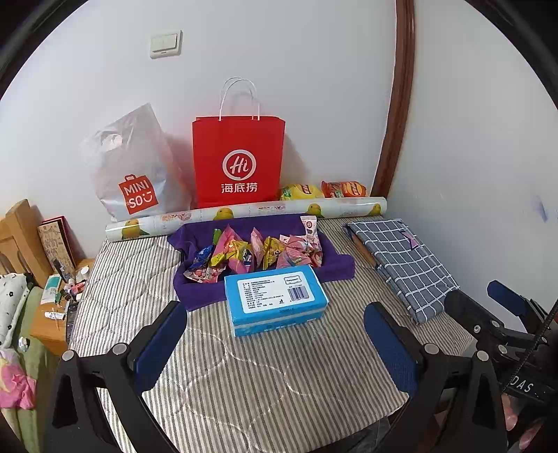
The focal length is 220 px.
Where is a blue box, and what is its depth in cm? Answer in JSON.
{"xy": [276, 299], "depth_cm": 32.1}
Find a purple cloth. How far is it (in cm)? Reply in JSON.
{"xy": [334, 267], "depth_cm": 42.3}
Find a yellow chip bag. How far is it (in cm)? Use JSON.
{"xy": [302, 191], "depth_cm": 65.5}
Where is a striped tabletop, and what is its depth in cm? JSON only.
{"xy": [250, 379], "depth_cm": 26.7}
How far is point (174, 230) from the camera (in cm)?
49.3
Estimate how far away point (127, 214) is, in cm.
45.3
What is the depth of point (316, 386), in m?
0.263
